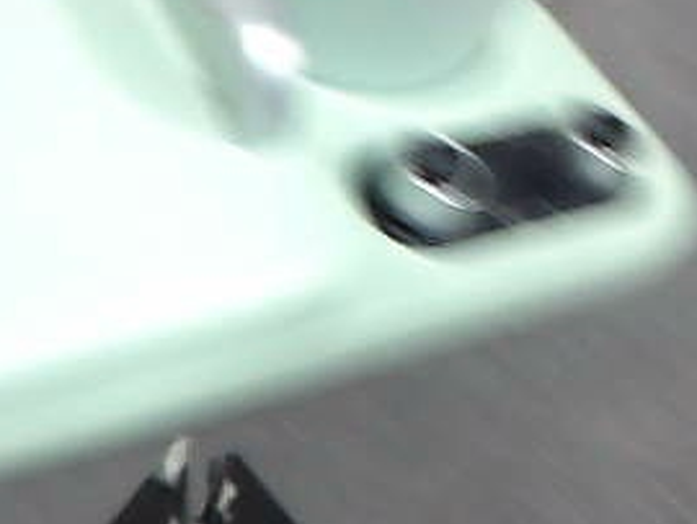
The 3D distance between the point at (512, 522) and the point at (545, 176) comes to 13.1 centimeters.
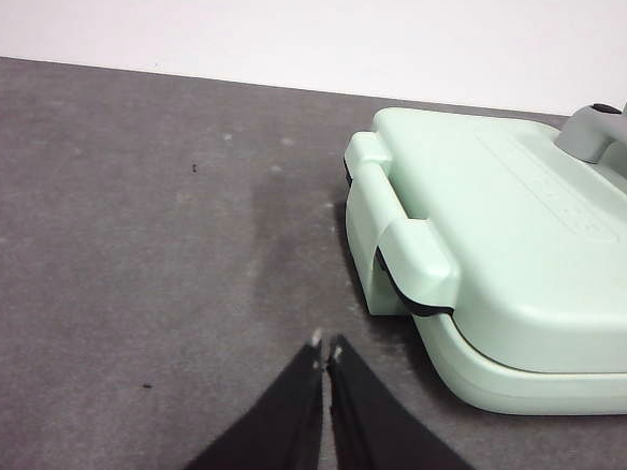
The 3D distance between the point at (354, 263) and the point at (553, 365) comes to 16.8 centimeters.
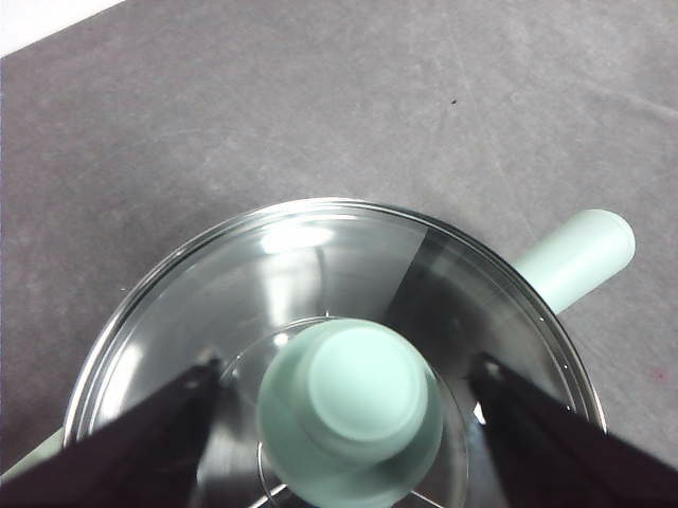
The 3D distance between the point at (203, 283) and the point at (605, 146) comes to 37.2 centimeters.
